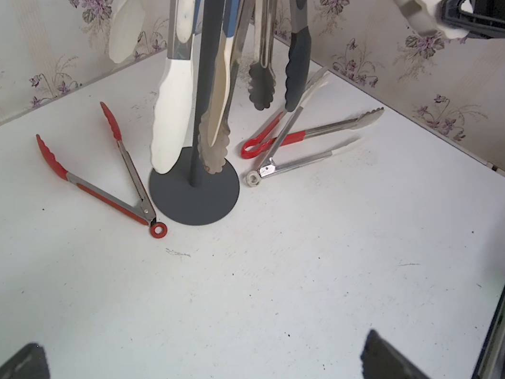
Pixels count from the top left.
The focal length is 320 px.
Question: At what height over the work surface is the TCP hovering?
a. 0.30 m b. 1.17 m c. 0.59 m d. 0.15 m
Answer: a

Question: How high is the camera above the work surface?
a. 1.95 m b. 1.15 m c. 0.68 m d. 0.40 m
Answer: d

